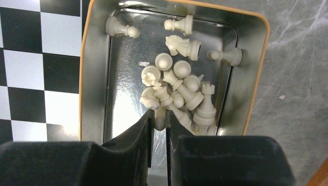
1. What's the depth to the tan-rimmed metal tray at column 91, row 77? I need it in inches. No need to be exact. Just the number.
5
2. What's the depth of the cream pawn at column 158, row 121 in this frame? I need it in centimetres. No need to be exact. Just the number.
15
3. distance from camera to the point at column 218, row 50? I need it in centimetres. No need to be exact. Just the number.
15
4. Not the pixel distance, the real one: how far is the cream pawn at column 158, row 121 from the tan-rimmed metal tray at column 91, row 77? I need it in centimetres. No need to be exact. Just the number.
7
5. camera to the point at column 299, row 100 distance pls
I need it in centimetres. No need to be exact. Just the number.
17
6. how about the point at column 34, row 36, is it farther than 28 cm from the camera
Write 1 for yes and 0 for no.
0
